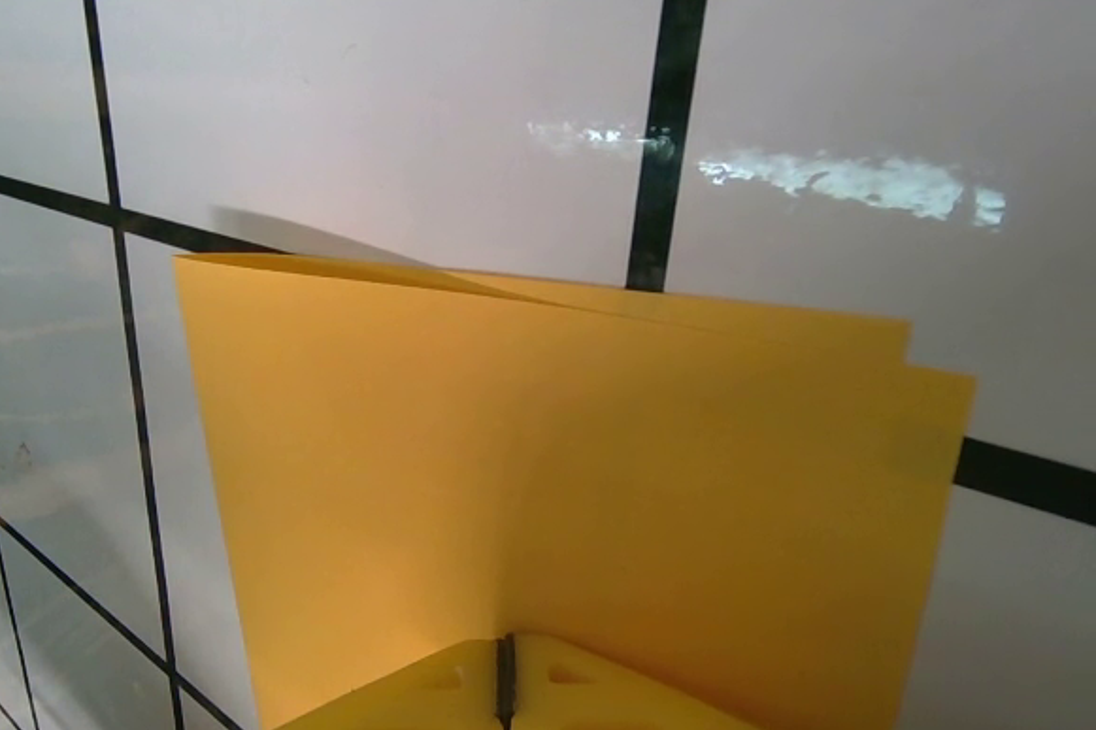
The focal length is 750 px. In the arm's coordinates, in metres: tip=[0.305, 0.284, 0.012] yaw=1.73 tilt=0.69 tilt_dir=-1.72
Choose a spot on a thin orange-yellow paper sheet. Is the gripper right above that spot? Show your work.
Thin orange-yellow paper sheet: pixel (474, 455)
Where the gripper would land: (518, 672)
Error right in the image ≈ -0.003 m
Error up in the image ≈ 0.029 m
Image right, in the arm's axes = (cos(yaw), sin(yaw)) = (cos(1.73), sin(1.73)) = (-0.159, 0.987)
Image up, in the arm's axes = (-sin(yaw), cos(yaw)) = (-0.987, -0.159)
Move = error right · image right + error up · image up = -0.003 · (-0.159, 0.987) + 0.029 · (-0.987, -0.159) = (-0.028, -0.008) m
Target = tip + move = (0.305, 0.284) + (-0.028, -0.008) = (0.277, 0.276) m
Distance to move = √((-0.028)² + (-0.008)²) = 0.029 m
Lined up (within 0.02 m)? 0.029 ≥ 0.02, so no
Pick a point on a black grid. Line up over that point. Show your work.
Black grid: pixel (1051, 487)
Where the gripper would land: (518, 672)
Error right in the image ≈ 0.050 m
Error up in the image ≈ 0.036 m
Image right, in the arm's axes = (cos(yaw), sin(yaw)) = (cos(1.73), sin(1.73)) = (-0.159, 0.987)
Image up, in the arm's axes = (-sin(yaw), cos(yaw)) = (-0.987, -0.159)
Move = error right · image right + error up · image up = 0.050 · (-0.159, 0.987) + 0.036 · (-0.987, -0.159) = (-0.043, 0.044) m
Target = tip + move = (0.305, 0.284) + (-0.043, 0.044) = (0.262, 0.328) m
Distance to move = √((-0.043)² + 0.044²) = 0.062 m
Lined up before moving (within 0.02 m)? 0.062 ≥ 0.02, so no
